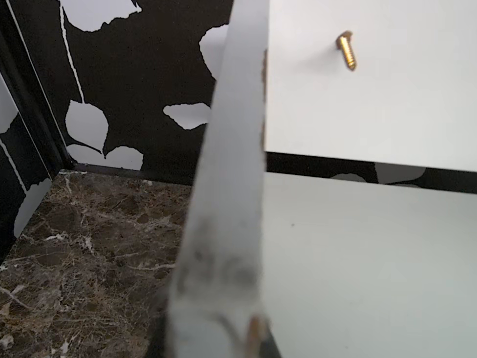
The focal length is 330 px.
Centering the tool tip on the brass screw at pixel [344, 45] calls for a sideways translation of five centimetres right.
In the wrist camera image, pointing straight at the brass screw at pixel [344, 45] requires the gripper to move up.
